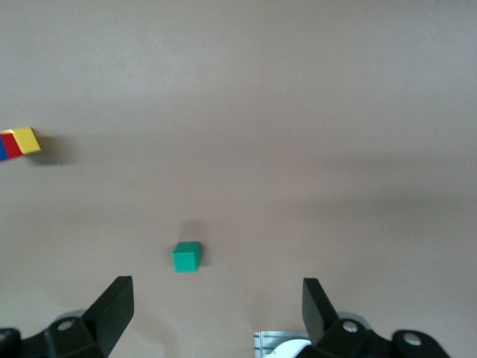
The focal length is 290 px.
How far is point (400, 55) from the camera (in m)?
0.523
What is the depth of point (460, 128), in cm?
55.2
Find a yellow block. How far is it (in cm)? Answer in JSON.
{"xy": [25, 138], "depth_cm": 58.9}
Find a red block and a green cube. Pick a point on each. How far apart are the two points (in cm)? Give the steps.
Red block: pixel (12, 149), depth: about 54.9 cm
Green cube: pixel (188, 253), depth: about 61.4 cm
Gap in the image plane: about 39.2 cm
Depth gap = 61.4 - 54.9 = 6.5 cm
Straight-line distance = sqrt(gap in the image plane^2 + depth gap^2) = sqrt(39.2^2 + 6.5^2) = 39.7 cm
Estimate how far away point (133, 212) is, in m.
0.648
